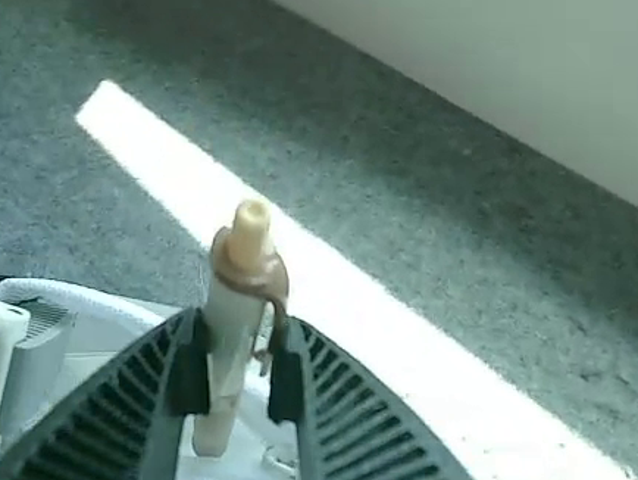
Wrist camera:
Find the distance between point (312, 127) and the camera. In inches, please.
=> 20.0 in
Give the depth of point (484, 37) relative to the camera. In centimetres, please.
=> 48.0 cm
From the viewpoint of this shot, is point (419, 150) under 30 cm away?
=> no
